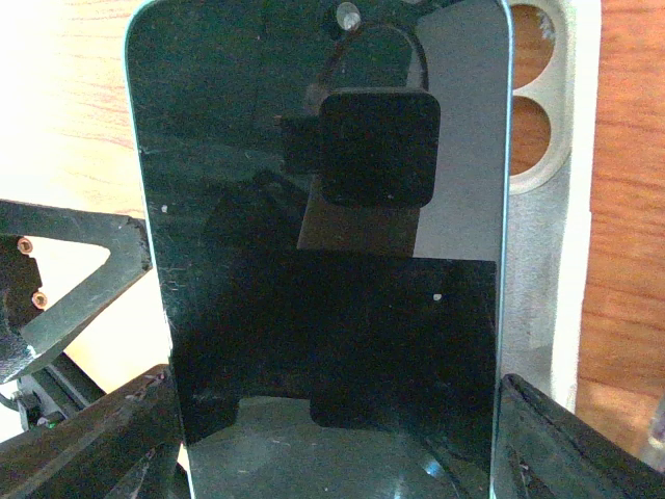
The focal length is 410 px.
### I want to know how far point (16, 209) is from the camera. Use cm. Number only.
13.4

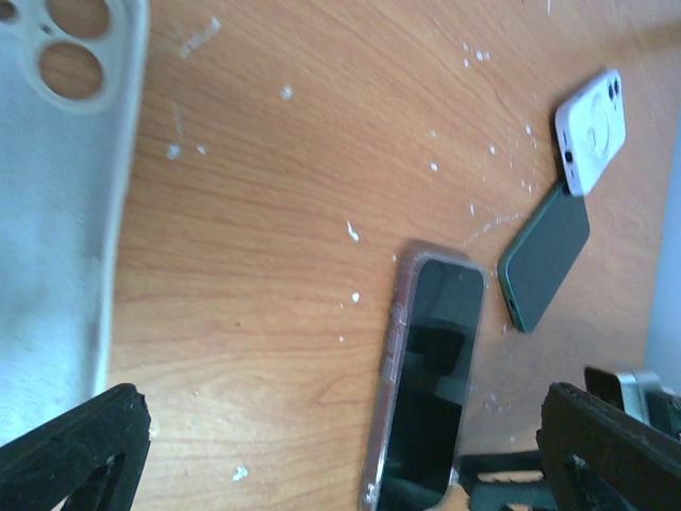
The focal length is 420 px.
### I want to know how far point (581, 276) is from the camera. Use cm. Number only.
41.5

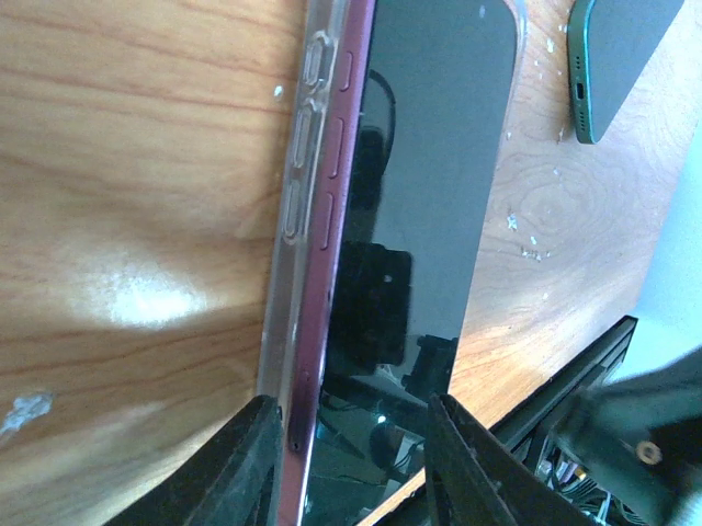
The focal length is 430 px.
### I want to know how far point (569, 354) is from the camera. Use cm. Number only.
36.5

